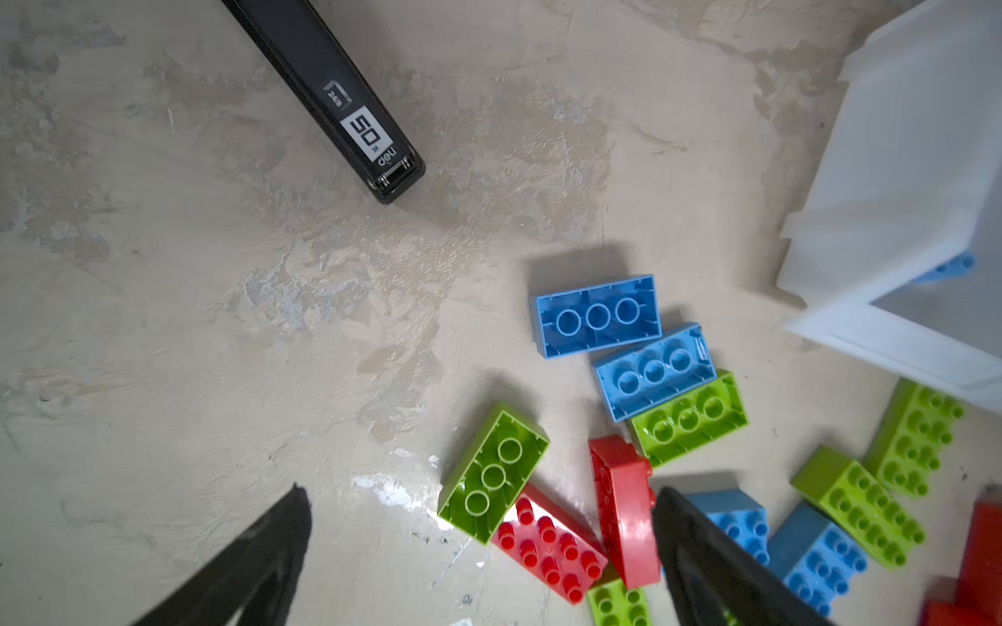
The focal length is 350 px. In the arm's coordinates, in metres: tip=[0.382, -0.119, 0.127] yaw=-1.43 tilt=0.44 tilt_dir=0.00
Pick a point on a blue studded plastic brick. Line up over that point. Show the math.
Blue studded plastic brick: at (648, 374)
Going straight down, the gripper lands at: (465, 389)
Error right in the picture ≈ 0.107 m
Error up in the picture ≈ 0.007 m
Picture right, in the arm's axes = (cos(yaw), sin(yaw)) = (cos(-1.43), sin(-1.43)) = (0.140, -0.990)
Picture up, in the arm's axes = (-sin(yaw), cos(yaw)) = (0.990, 0.140)
Move = error right × picture right + error up × picture up = 0.107 × (0.140, -0.990) + 0.007 × (0.990, 0.140) = (0.022, -0.105) m
New position = tip + move = (0.382, -0.119) + (0.022, -0.105) = (0.404, -0.224) m
Distance to move = √(0.022² + (-0.105)²) = 0.107 m
Lined up to begin with (within 0.02 m)? 0.107 ≥ 0.02, so no
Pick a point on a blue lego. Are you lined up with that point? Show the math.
Blue lego: at (819, 557)
Going straight down, the gripper lands at: (465, 389)
Error right in the picture ≈ 0.205 m
Error up in the picture ≈ -0.093 m
Picture right, in the arm's axes = (cos(yaw), sin(yaw)) = (cos(-1.43), sin(-1.43)) = (0.140, -0.990)
Picture up, in the arm's axes = (-sin(yaw), cos(yaw)) = (0.990, 0.140)
Move = error right × picture right + error up × picture up = 0.205 × (0.140, -0.990) + (-0.093) × (0.990, 0.140) = (-0.063, -0.216) m
New position = tip + move = (0.382, -0.119) + (-0.063, -0.216) = (0.319, -0.335) m
Distance to move = √((-0.063)² + (-0.216)²) = 0.225 m
Lined up (within 0.02 m)? 0.225 ≥ 0.02, so no
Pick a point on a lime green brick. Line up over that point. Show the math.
Lime green brick: at (833, 481)
Going straight down, the gripper lands at: (465, 389)
Error right in the picture ≈ 0.213 m
Error up in the picture ≈ -0.051 m
Picture right, in the arm's axes = (cos(yaw), sin(yaw)) = (cos(-1.43), sin(-1.43)) = (0.140, -0.990)
Picture up, in the arm's axes = (-sin(yaw), cos(yaw)) = (0.990, 0.140)
Move = error right × picture right + error up × picture up = 0.213 × (0.140, -0.990) + (-0.051) × (0.990, 0.140) = (-0.021, -0.218) m
New position = tip + move = (0.382, -0.119) + (-0.021, -0.218) = (0.361, -0.337) m
Distance to move = √((-0.021)² + (-0.218)²) = 0.219 m
Lined up to begin with (within 0.02 m)? 0.219 ≥ 0.02, so no
